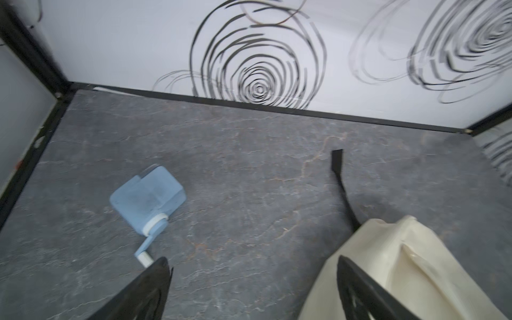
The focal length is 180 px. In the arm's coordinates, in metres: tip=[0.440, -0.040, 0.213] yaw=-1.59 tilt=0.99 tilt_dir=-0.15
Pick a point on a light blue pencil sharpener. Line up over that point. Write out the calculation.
Light blue pencil sharpener: at (148, 198)
Spot straight below the gripper: (227, 266)
Gap right in the picture ≈ -0.118 m
Gap up in the picture ≈ 0.077 m
Picture right, in the arm's axes = (cos(yaw), sin(yaw)) = (cos(-1.59), sin(-1.59)) = (-0.019, -1.000)
Picture up, in the arm's axes = (-sin(yaw), cos(yaw)) = (1.000, -0.019)
Move = gap right * picture right + gap up * picture up = -0.118 * (-0.019, -1.000) + 0.077 * (1.000, -0.019) = (0.079, 0.117) m
Target = tip + move = (0.440, -0.040) + (0.079, 0.117) = (0.519, 0.077) m
Distance to move = sqrt(0.079^2 + 0.117^2) = 0.141 m
Lined up before moving (within 0.02 m)? 0.141 >= 0.02, so no
